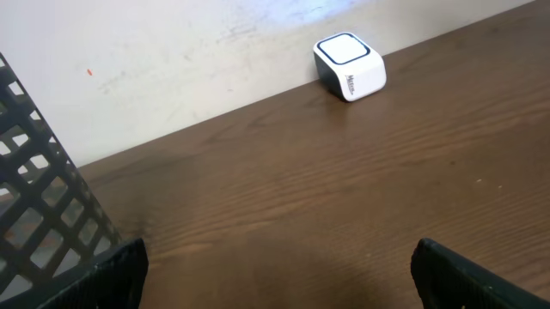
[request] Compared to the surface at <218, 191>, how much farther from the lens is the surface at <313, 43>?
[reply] 0.184 m
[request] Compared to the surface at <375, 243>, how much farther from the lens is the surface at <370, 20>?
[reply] 0.316 m
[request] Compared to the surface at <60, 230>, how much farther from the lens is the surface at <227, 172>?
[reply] 0.219 m
